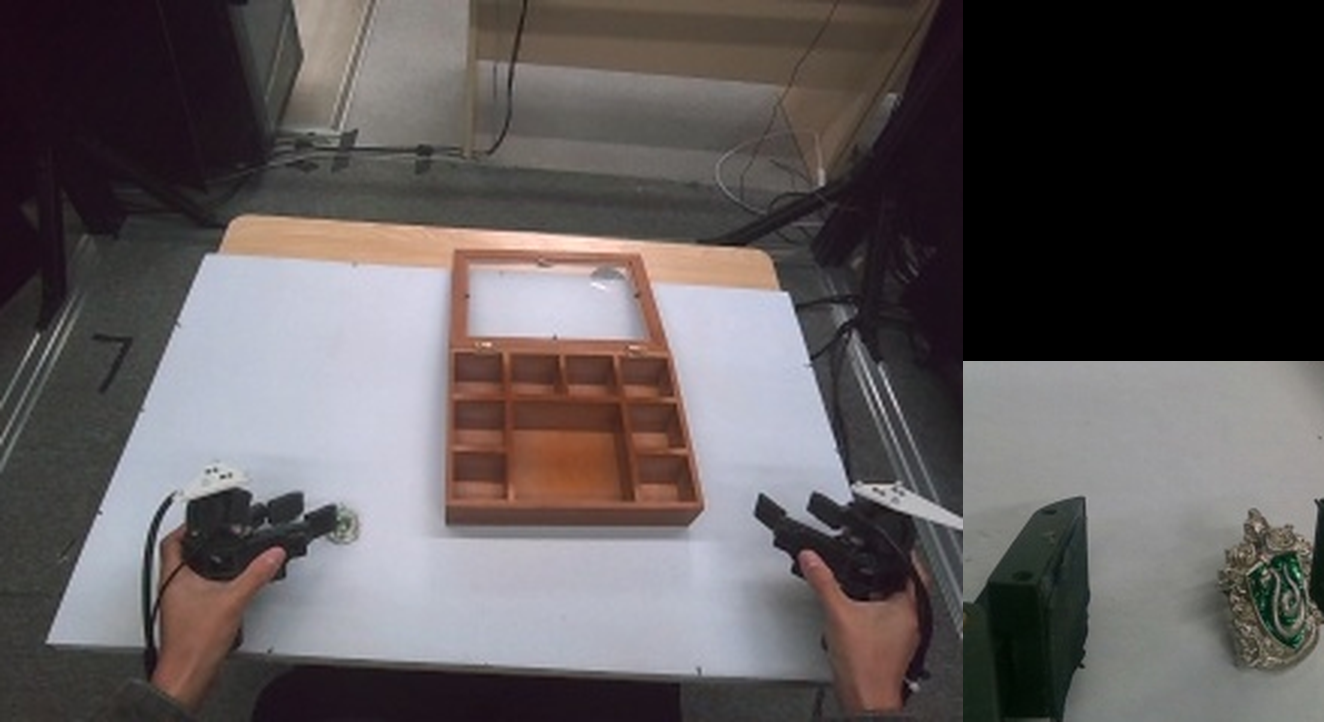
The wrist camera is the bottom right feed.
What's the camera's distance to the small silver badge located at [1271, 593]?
About 11.7 centimeters.

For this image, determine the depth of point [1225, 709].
About 11.0 centimeters.

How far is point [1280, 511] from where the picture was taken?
About 14.9 centimeters.

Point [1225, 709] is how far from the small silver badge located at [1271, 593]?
About 2.9 centimeters.

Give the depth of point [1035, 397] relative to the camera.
About 13.3 centimeters.

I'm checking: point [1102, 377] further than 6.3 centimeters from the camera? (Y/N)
Y.

